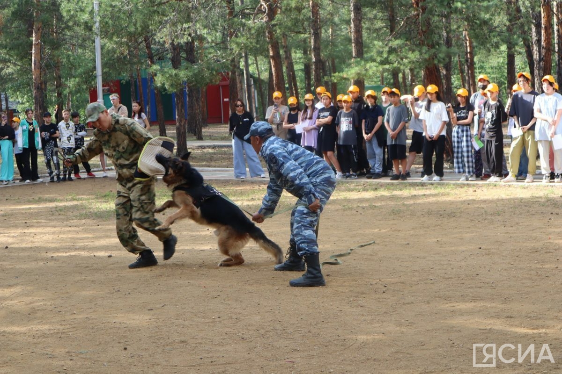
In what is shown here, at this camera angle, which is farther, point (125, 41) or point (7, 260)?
point (125, 41)

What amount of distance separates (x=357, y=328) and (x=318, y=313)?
1.66 feet

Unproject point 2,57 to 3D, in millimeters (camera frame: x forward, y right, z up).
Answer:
(38469, -16055, 7455)

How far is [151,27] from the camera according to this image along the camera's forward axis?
19125 millimetres

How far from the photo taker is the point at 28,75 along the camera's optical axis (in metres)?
36.4

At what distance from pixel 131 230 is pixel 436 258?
3561 millimetres

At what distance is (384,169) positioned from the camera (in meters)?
15.9

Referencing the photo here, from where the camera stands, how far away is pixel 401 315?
18.6 ft

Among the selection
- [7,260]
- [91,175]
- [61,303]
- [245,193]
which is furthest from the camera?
[91,175]

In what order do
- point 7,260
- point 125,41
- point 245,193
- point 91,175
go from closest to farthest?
1. point 7,260
2. point 245,193
3. point 91,175
4. point 125,41

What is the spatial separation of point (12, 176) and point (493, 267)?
48.6ft

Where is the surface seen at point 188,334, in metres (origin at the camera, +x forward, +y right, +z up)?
(5.27, -0.73, -1.16)

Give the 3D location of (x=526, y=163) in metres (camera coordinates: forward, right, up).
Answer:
(14.54, 5.33, 0.50)

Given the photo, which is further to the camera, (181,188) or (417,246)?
(417,246)

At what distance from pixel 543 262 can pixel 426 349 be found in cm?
325

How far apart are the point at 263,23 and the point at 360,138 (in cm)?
511

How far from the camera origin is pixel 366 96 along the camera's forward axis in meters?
15.6

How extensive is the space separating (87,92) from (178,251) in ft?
87.1

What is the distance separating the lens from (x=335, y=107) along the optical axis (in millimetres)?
16016

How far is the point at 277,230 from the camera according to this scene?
10359 millimetres

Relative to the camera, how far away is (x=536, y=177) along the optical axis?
574 inches

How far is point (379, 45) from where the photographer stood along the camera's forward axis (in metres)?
17.1
